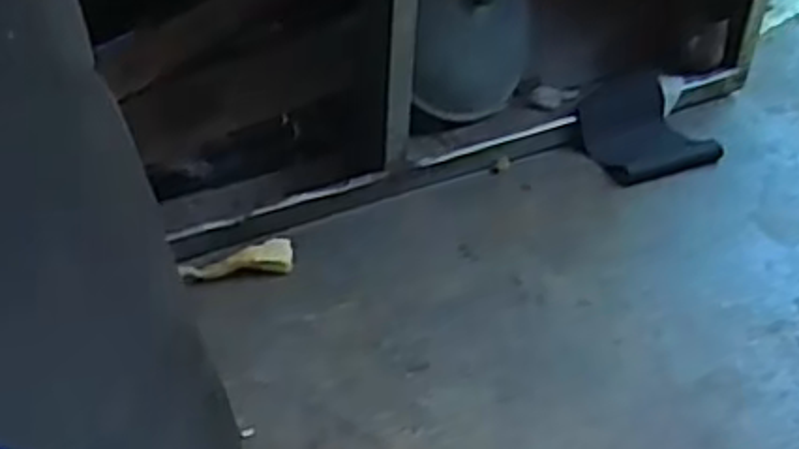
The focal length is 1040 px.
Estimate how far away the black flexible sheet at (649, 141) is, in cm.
138.5
